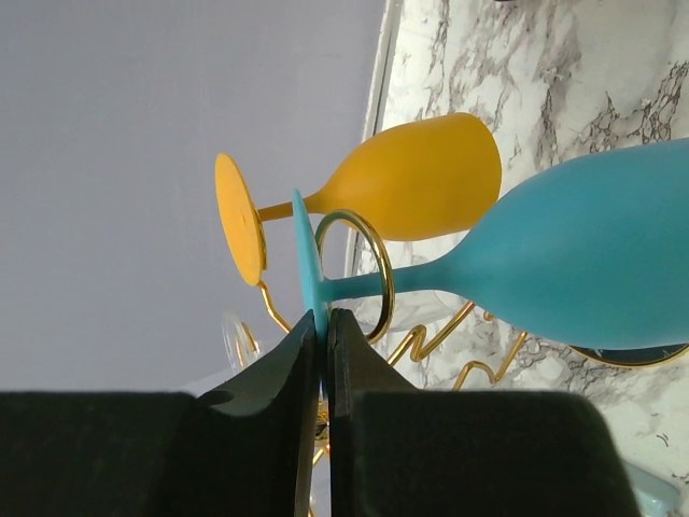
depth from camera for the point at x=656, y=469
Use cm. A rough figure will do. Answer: around 38 cm
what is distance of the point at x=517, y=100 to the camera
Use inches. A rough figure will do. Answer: around 16 in
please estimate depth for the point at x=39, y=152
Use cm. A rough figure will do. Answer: around 44 cm
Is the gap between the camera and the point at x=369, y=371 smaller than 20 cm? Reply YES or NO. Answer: YES
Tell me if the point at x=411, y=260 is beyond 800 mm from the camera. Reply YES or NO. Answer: NO
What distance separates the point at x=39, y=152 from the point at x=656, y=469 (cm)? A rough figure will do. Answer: around 67 cm
